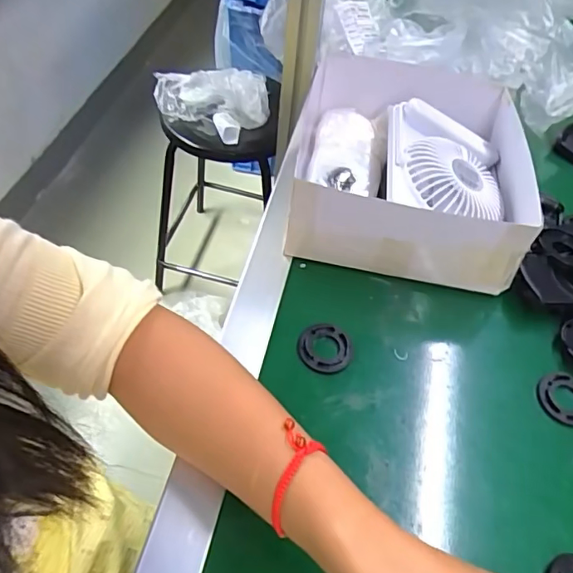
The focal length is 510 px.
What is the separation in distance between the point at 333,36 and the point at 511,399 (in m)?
0.454

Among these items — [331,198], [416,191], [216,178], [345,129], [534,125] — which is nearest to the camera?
[331,198]

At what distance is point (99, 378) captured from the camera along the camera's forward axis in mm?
346

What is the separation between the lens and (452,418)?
38.9 centimetres

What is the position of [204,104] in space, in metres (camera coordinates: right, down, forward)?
(-0.168, -0.375, 1.041)

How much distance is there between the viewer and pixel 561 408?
1.297 feet

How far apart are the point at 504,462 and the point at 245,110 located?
2.832 feet

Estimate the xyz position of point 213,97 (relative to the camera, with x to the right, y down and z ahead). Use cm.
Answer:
(-14.7, -38.3, 102.7)

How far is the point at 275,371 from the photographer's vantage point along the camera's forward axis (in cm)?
39.8

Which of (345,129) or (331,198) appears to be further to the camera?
(345,129)

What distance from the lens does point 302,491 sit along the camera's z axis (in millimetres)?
262

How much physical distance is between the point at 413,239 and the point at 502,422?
0.158 metres

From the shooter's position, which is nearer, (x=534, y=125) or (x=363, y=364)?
(x=363, y=364)

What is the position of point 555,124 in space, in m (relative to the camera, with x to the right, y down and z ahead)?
(0.319, -0.191, 0.586)

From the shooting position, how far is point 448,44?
1.892 ft

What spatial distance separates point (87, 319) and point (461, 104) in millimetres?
438

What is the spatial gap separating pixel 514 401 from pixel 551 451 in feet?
0.142

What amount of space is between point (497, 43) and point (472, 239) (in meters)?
0.330

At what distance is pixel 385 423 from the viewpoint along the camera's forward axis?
0.379 metres

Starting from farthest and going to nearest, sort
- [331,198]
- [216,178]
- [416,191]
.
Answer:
[216,178] → [416,191] → [331,198]

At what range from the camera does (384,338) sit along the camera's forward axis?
42.4cm

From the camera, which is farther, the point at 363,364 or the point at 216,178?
the point at 216,178

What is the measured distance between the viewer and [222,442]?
0.297 meters
